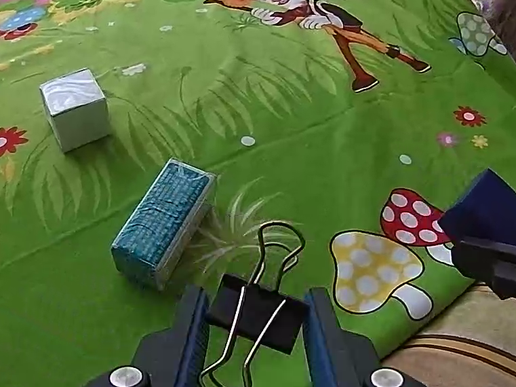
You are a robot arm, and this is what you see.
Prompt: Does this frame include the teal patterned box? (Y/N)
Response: Y

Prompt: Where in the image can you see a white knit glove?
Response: not in the image

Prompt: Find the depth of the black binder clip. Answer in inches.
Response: 4.3 inches

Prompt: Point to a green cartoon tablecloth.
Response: (x=193, y=72)

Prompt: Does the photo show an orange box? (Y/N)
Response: N

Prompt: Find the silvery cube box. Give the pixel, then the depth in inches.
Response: (x=76, y=108), 10.1 inches

